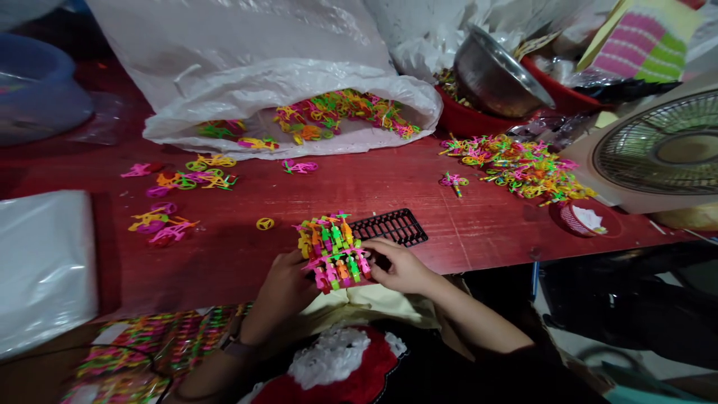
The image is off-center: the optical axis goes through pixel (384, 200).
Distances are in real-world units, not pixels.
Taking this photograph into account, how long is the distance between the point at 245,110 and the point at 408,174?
37.3 cm

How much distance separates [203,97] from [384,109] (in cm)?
39.8

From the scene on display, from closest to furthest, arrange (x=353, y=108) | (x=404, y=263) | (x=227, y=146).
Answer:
1. (x=404, y=263)
2. (x=227, y=146)
3. (x=353, y=108)

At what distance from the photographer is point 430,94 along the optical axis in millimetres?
459

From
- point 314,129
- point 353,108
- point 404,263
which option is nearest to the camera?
point 404,263

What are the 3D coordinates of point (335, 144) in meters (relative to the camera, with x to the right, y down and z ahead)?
(-0.137, -0.208, 0.487)

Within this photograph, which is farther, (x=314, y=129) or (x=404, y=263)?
(x=314, y=129)

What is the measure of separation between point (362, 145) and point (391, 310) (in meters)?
0.533

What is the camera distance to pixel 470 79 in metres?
0.402

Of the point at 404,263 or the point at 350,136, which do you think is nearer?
the point at 404,263

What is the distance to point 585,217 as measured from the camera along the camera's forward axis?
495 millimetres

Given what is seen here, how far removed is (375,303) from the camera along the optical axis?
370 mm

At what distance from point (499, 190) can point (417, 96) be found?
1.313 feet

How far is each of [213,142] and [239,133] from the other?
98 millimetres

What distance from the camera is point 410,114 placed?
0.618m

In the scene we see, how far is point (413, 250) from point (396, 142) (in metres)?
0.407

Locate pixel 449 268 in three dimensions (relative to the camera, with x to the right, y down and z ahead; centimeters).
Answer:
(13.2, 18.0, 35.8)

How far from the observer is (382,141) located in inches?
20.61

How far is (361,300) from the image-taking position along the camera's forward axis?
0.398 m

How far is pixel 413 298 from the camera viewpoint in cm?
40.8

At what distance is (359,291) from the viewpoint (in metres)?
0.421

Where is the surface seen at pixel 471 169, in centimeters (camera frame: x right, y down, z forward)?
(26.2, -12.8, 53.4)

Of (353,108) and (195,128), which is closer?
(195,128)
